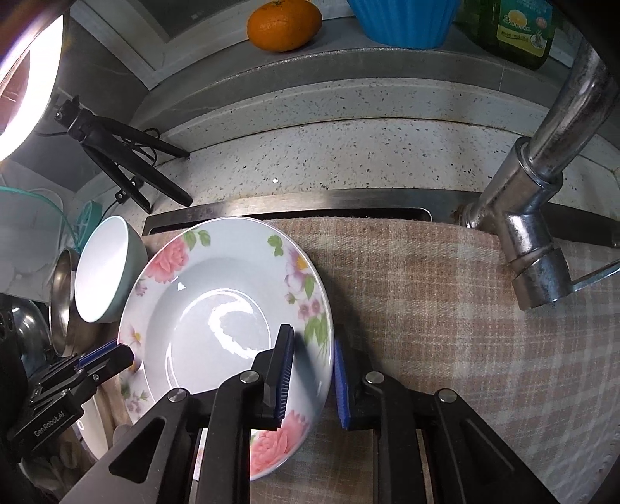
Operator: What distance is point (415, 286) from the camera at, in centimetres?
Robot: Depth: 14.5 centimeters.
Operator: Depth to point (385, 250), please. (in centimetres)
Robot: I'd say 15.4 centimeters.
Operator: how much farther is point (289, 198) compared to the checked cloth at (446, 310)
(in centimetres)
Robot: That's about 8.3 centimeters.
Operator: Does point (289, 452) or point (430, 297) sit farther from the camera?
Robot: I think point (430, 297).
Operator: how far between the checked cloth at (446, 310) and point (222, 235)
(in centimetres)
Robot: Somewhere around 15.7 centimeters.
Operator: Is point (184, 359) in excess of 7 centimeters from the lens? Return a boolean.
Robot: True
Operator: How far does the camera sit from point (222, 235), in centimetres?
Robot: 15.5 centimeters from the camera.
